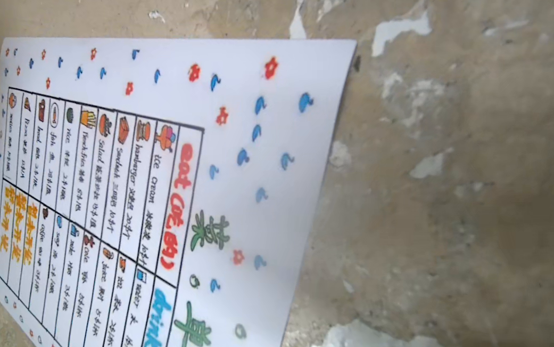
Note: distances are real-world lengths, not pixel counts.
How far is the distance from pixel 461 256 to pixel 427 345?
26 mm

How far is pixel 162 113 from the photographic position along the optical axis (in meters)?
0.17

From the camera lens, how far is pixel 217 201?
0.15m

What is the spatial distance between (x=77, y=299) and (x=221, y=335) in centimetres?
11.9

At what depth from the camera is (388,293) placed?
0.12 meters

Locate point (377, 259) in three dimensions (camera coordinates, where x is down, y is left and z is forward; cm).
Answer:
(2.6, -3.0, 12.0)

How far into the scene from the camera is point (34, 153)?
239 millimetres

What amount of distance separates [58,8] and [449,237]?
0.26m

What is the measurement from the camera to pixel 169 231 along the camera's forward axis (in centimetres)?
16.6

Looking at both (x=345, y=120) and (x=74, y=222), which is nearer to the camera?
(x=345, y=120)

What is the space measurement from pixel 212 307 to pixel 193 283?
0.01m

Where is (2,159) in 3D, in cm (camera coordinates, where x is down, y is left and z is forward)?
(-1.2, 23.4, 26.9)

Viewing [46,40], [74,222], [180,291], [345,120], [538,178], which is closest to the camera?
[538,178]

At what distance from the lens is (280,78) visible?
0.461 ft

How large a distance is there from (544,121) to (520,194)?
1.7 centimetres

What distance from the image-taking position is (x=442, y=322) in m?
0.11

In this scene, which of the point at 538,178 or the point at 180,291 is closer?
the point at 538,178

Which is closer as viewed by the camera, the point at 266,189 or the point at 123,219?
the point at 266,189

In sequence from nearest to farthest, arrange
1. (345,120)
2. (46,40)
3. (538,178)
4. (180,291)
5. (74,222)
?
(538,178) < (345,120) < (180,291) < (74,222) < (46,40)

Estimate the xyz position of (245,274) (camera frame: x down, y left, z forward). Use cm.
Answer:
(3.9, 1.4, 14.4)

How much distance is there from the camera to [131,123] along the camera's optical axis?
183 millimetres

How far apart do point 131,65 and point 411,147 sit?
0.14 meters

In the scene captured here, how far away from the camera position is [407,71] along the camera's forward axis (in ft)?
0.39
